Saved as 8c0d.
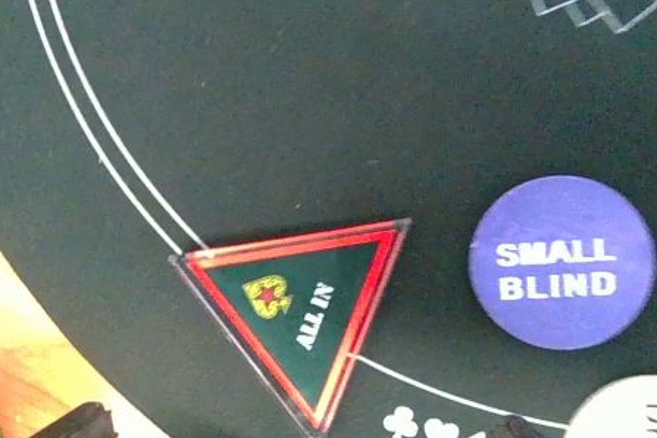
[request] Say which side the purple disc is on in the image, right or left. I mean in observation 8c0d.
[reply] right
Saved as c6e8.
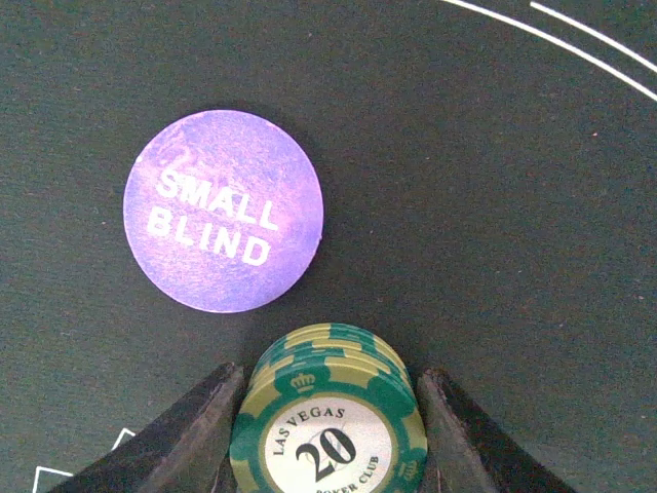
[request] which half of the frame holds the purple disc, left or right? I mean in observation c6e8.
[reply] left
